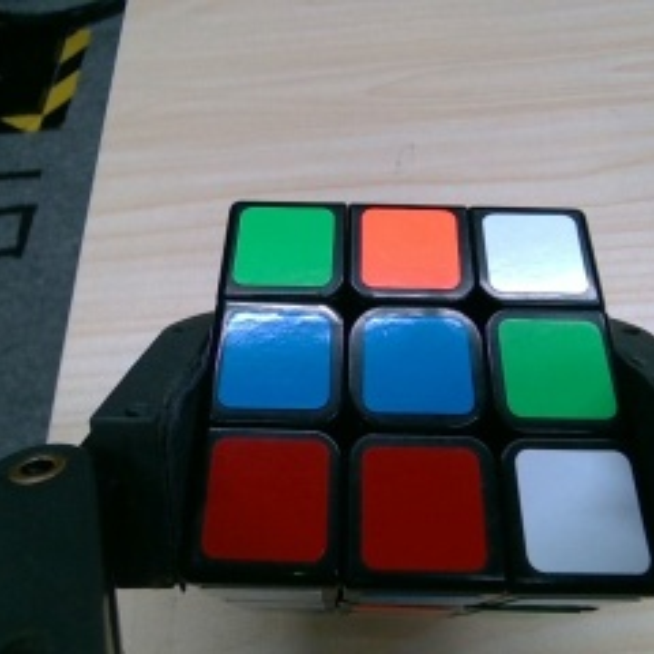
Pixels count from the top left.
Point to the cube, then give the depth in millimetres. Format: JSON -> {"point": [415, 391], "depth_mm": 79}
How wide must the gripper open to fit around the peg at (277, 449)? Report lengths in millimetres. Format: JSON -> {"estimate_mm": null}
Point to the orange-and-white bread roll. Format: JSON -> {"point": null}
